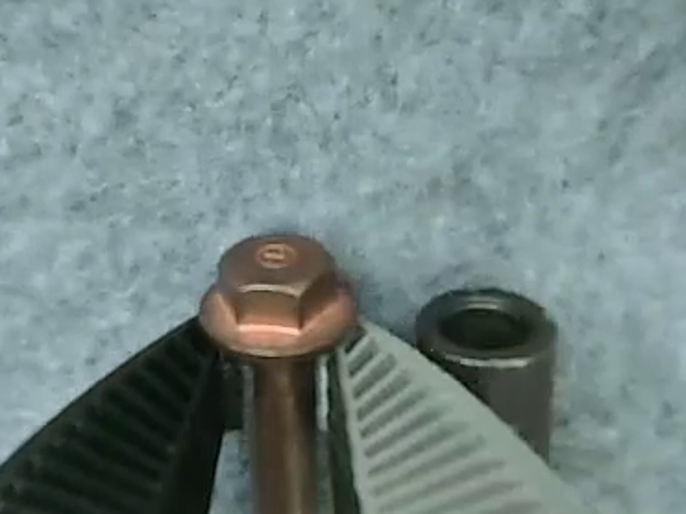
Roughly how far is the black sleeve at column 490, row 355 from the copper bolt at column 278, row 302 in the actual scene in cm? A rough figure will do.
about 3 cm
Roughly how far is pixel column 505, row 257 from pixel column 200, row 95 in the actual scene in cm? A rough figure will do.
about 5 cm
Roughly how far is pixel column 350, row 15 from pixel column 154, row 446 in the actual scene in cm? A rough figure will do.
about 6 cm
